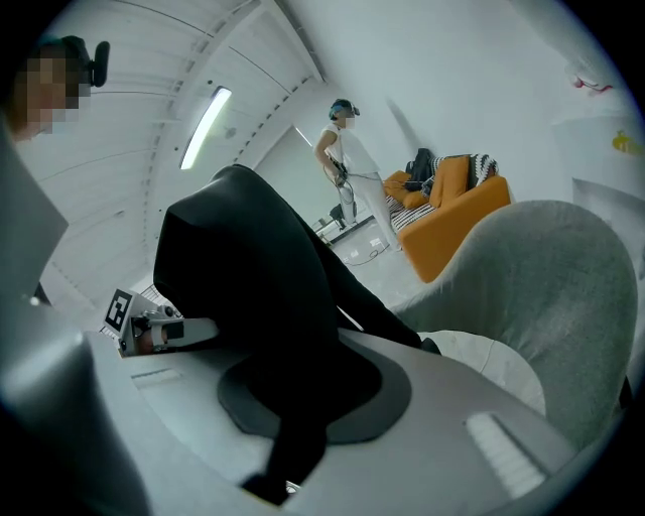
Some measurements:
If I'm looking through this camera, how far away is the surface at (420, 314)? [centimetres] 29.4 centimetres
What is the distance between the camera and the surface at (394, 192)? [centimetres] 158.3 centimetres
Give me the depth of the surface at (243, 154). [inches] 115.5 inches
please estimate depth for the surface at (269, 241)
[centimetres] 8.4 centimetres
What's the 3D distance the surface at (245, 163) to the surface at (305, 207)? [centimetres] 179.1 centimetres
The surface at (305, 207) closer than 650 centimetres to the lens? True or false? true
